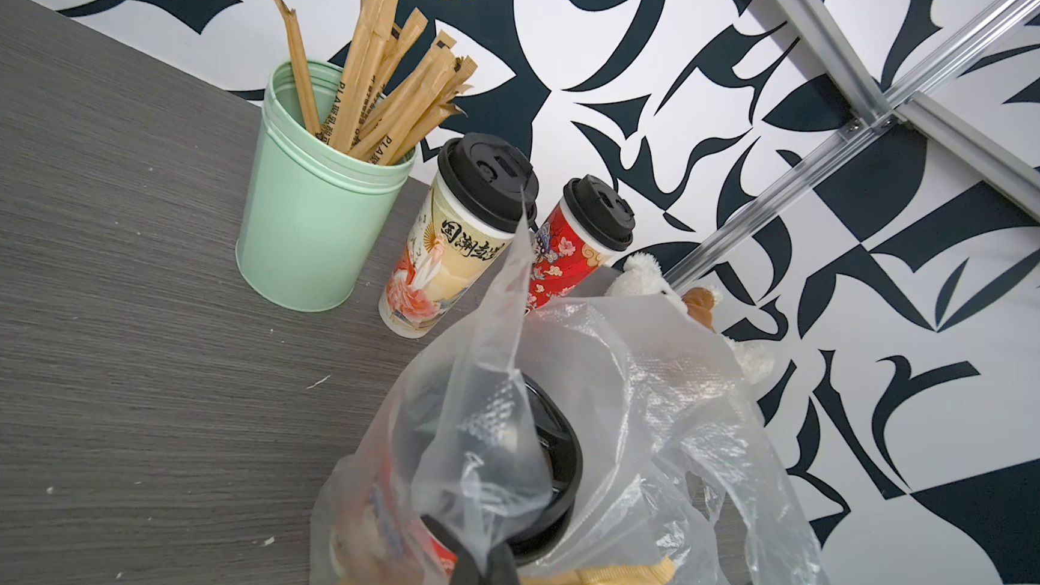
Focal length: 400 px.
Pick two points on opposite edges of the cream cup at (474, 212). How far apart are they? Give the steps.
Actual size ≈ 18.0 cm
Edges: (425, 334), (504, 141)
Apparent size = √((504 − 425)² + (334 − 141)²) = 209 px
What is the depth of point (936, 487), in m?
0.54
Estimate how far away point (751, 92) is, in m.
0.60
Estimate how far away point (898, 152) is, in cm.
63.0
